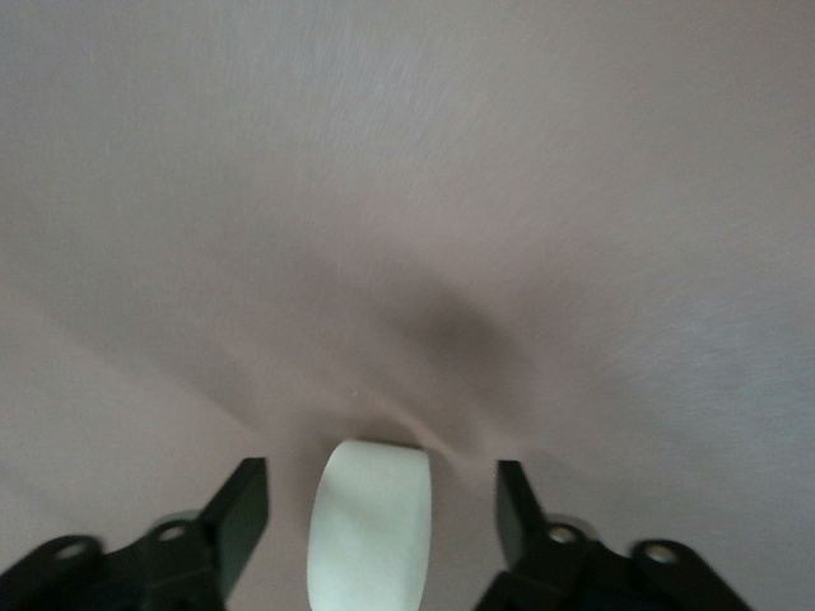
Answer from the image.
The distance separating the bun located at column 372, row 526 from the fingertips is 19 mm.
